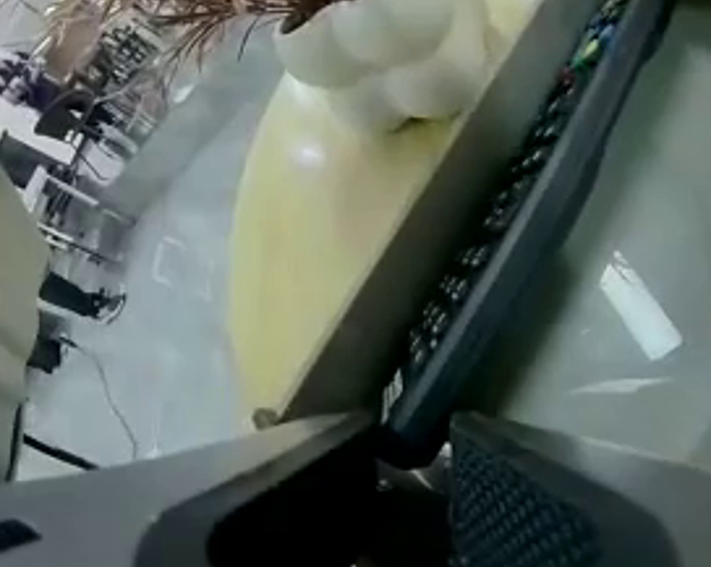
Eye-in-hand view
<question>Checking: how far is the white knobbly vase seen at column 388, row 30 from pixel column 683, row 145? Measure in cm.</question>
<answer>Approximately 12.5 cm.</answer>
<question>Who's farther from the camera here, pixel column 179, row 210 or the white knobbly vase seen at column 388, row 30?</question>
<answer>Pixel column 179, row 210 is deeper.</answer>
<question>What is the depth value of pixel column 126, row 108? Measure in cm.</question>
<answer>It's about 287.0 cm away.</answer>
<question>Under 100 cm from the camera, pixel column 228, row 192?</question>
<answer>Nope</answer>
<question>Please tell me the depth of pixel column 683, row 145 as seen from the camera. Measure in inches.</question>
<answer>Pixel column 683, row 145 sits about 3.8 in away.</answer>
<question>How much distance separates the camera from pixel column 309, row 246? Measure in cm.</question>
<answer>23.9 cm or so.</answer>
